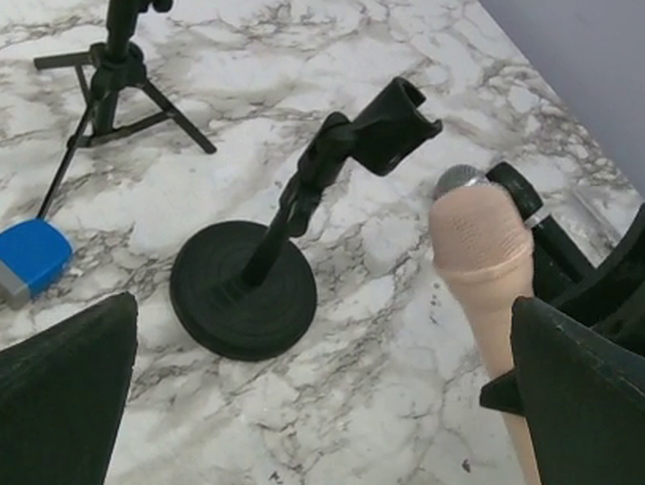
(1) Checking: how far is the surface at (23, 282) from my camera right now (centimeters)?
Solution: 40.0 centimeters.
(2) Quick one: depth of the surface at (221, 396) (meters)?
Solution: 0.432 meters.
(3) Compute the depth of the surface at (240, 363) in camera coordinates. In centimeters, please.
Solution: 45.0 centimeters.
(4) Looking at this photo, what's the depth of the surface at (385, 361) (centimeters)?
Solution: 49.5 centimeters.
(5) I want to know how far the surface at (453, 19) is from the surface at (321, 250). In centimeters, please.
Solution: 44.4 centimeters.
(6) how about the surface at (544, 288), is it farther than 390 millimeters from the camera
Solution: Yes.
